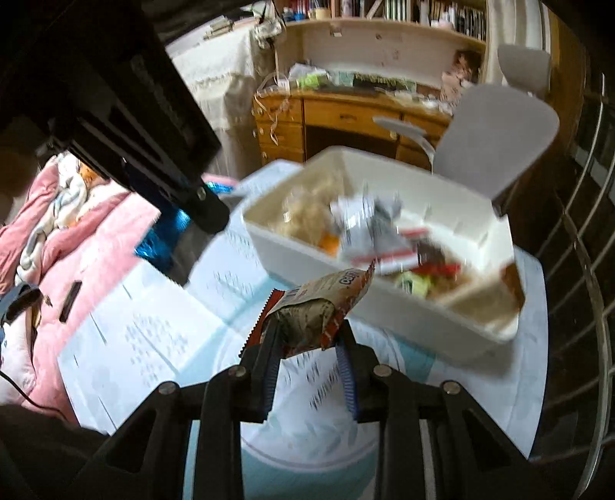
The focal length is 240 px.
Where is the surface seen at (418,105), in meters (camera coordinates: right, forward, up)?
(0.505, 0.809, 0.727)

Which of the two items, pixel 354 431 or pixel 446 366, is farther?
pixel 446 366

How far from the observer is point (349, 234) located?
0.238 m

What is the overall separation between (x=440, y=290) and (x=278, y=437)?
9.21 inches

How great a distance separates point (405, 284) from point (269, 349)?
0.190 metres

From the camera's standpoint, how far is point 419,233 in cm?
30.4

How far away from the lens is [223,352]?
240mm

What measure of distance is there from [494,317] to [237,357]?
10.46 inches

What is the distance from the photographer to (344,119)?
92.7 cm

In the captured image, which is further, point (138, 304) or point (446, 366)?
point (138, 304)

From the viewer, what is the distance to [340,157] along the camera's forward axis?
1.246 ft

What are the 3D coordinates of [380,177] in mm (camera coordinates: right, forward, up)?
(125, 375, 152)

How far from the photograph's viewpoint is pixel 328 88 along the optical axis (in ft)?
3.231

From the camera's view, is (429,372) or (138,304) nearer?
(429,372)

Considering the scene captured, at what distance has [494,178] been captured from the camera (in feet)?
1.502

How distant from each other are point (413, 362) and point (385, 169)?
0.301 m

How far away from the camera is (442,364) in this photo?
21.7 cm

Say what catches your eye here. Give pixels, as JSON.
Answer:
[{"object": "beige biscuit packet", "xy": [319, 308]}]
